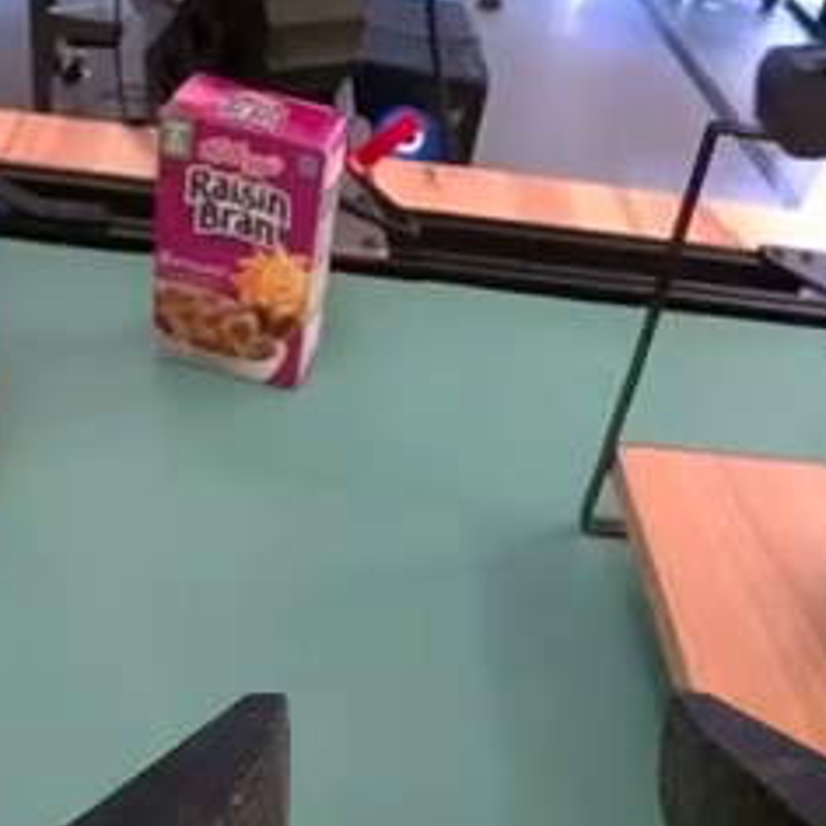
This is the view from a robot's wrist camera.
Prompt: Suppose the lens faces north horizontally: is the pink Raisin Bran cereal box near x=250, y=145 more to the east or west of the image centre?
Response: west

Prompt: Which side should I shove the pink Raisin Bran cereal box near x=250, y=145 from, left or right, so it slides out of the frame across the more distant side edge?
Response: left

